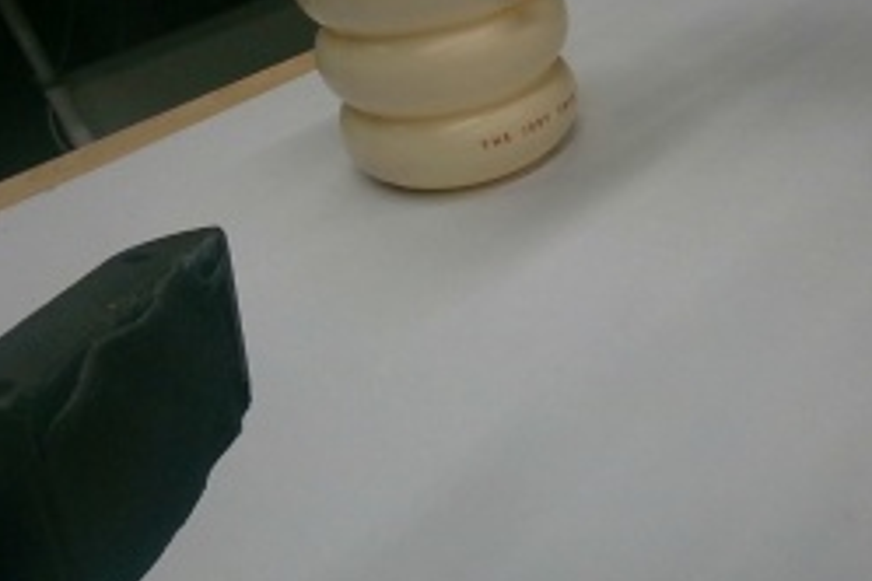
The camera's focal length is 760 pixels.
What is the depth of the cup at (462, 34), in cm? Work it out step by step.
Real size ≈ 9.3 cm
Opposite edges: (317, 55), (563, 20)
Apparent size = √((563 - 317)² + (55 - 20)²) = 248 px
Depth = focal length × real size / apparent size = 760 × 9.3 / 248 = 28.5 cm
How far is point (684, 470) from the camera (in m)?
0.182
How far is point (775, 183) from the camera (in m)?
0.277
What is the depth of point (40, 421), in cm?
6.4
